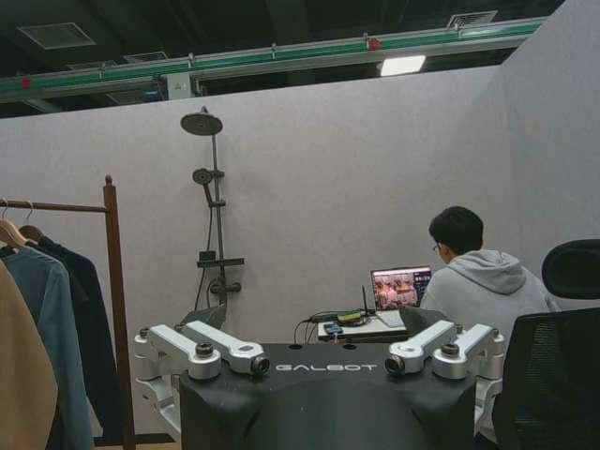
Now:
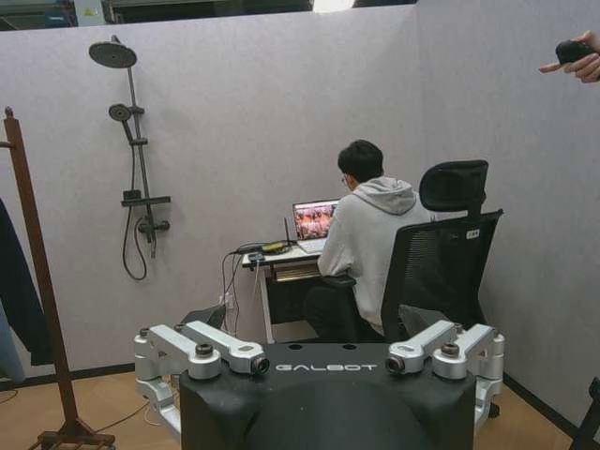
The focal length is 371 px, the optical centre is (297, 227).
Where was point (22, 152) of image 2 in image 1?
[115, 216]
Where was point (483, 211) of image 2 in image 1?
out of view
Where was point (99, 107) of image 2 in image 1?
[184, 171]
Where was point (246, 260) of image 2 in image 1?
[322, 331]
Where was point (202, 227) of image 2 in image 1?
[273, 290]
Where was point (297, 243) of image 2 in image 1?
[375, 313]
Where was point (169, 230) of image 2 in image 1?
[240, 292]
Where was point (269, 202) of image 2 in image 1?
[344, 267]
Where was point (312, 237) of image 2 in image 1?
[392, 308]
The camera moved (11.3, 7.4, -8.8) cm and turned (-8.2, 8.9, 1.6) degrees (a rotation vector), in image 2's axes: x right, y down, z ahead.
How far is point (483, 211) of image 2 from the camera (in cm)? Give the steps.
In image 1: out of view, so can't triangulate
Depth by eye ≈ 183.4 cm
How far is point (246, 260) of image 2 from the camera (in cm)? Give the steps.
In image 1: (322, 331)
Lens distortion: small
Corrected for the turn = (322, 331) rotated by (8.2, -8.9, -1.6) degrees = (266, 276)
Disparity in x = 266 - 246 = 20 px
Pixels from centre = 266 - 297 = -31 px
Depth = (focal length × move right - pixels from centre × move ahead) / disparity = (371 × 11.3 - (-31) × (-8.8)) / 20 = (4192.3 - 272.8) / 20 = 3919.5 / 20 = 196.0 cm
